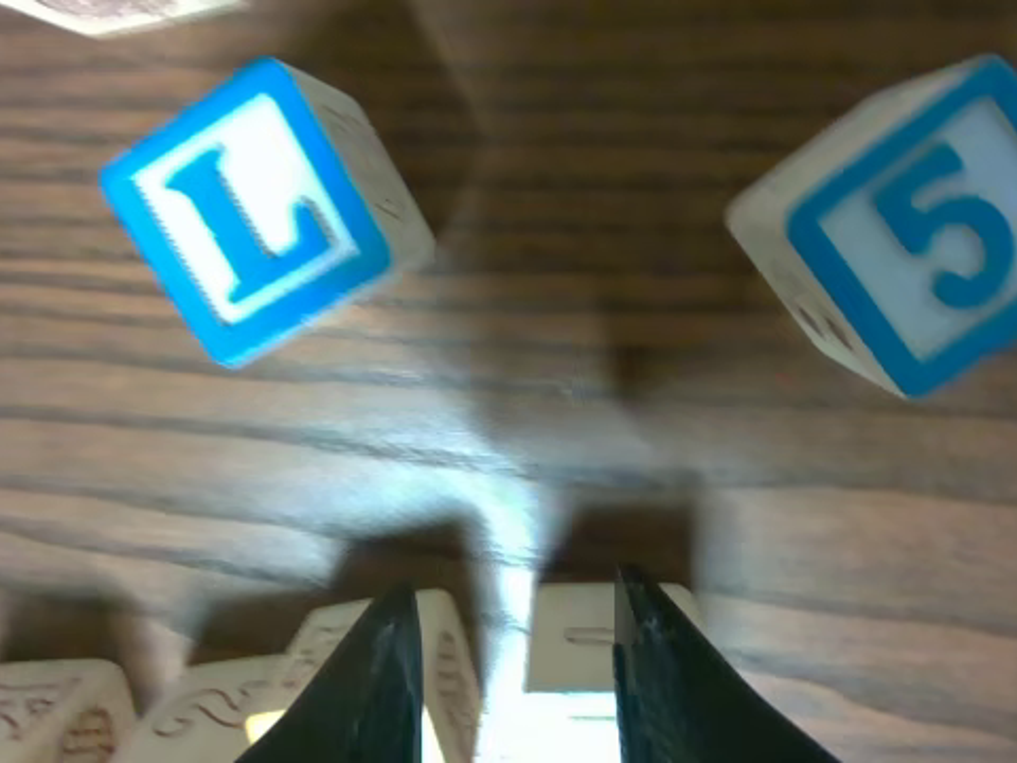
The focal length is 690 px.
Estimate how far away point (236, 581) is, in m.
0.137
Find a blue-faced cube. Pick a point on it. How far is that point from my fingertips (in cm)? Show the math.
Where the fingertips would meet: at (495, 631), depth ≈ 9.5 cm
Blue-faced cube: at (261, 202), depth ≈ 8.8 cm
Forward = object depth − fingertip depth = 8.8 − 9.5 = -0.7 cm
Right of the fingertips ≈ -3.0 cm
Down from the fingertips ≈ -5.7 cm
Total distance = √(forward² + right² + down²) = √((-0.7)² + (-3.0)² + (-5.7)²) = 6.5 cm
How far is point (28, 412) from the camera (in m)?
0.132
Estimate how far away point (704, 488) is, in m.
0.123
